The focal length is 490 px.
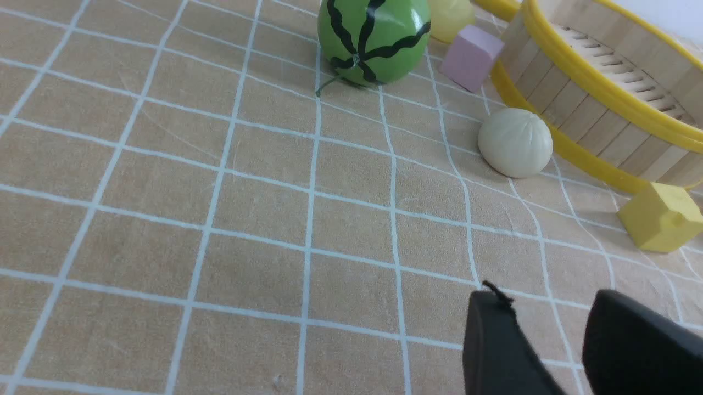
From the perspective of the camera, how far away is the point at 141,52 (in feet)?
0.947

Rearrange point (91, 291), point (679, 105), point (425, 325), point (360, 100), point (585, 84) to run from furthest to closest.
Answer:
point (679, 105), point (585, 84), point (360, 100), point (425, 325), point (91, 291)

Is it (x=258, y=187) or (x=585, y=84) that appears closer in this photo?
(x=258, y=187)

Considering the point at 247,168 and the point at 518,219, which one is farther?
the point at 518,219

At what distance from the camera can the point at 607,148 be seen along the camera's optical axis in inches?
14.99

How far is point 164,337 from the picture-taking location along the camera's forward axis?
0.619ft

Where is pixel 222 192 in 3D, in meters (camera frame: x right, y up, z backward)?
(-0.065, 0.005, -0.245)

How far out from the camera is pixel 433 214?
29.3 centimetres

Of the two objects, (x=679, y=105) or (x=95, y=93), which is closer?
(x=95, y=93)

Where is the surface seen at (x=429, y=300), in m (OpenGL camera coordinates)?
(0.038, -0.049, -0.250)

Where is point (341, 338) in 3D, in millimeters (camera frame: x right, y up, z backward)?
(-5, -59, -217)

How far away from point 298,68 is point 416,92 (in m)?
0.094

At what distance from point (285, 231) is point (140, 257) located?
6.7 centimetres

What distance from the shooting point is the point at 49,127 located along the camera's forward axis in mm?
231

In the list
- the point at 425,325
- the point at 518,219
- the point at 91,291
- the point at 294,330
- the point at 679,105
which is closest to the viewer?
the point at 91,291

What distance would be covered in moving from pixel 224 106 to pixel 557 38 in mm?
259

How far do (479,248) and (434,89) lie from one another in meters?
0.157

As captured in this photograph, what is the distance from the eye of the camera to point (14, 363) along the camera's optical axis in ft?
0.539

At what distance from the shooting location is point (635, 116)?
14.07 inches

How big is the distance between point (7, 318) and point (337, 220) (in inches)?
5.74

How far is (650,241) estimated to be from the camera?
34.7 centimetres

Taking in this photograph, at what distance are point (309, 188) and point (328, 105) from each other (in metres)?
0.080

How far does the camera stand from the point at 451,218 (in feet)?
0.974
